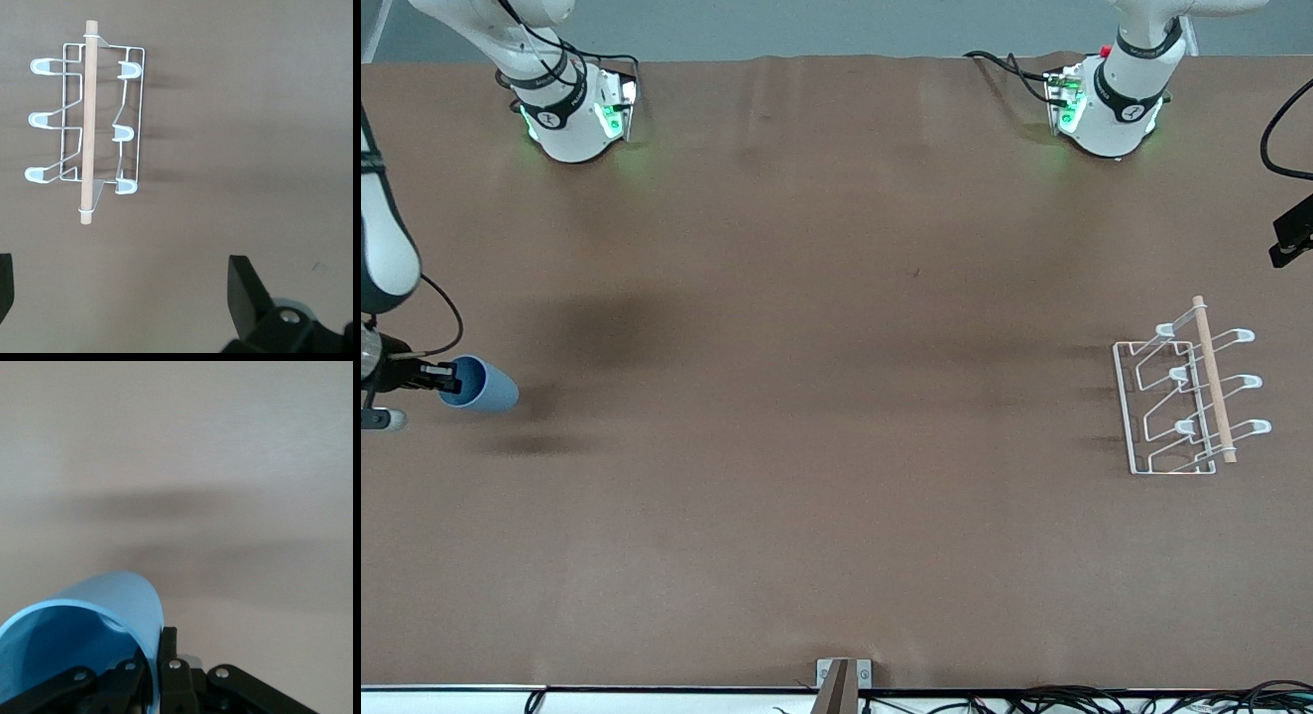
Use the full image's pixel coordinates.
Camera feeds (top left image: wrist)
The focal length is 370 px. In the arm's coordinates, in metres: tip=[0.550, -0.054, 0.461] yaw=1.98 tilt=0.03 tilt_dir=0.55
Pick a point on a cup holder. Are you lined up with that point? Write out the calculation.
Cup holder: at (89, 130)
Going straight down, the gripper lands at: (136, 143)
Gap right in the image ≈ -0.054 m
Gap up in the image ≈ 0.040 m
Image right, in the arm's axes = (cos(yaw), sin(yaw)) = (cos(1.98), sin(1.98)) = (-0.398, 0.917)
Image up, in the arm's axes = (-sin(yaw), cos(yaw)) = (-0.917, -0.398)
Move = gap right × image right + gap up × image up = -0.054 × (-0.398, 0.917) + 0.040 × (-0.917, -0.398) = (-0.015, -0.065) m
New position = tip + move = (0.550, -0.054) + (-0.015, -0.065) = (0.535, -0.119) m
Length of the move = √((-0.015)² + (-0.065)²) = 0.067 m
Lined up (within 0.02 m)? 0.067 ≥ 0.02, so no
